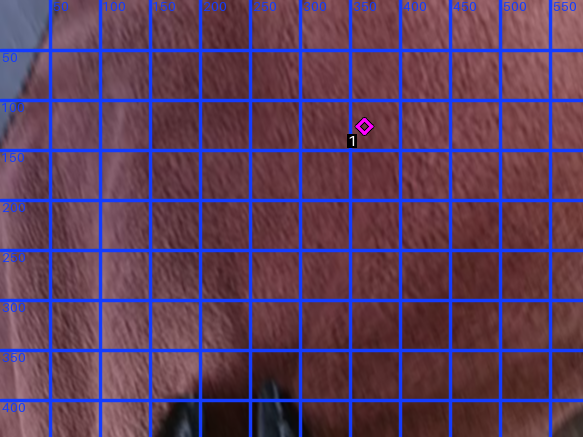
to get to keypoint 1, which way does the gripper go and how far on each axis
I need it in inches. 0.9 inches to the right; 2.2 inches up; 0.7 inches forward
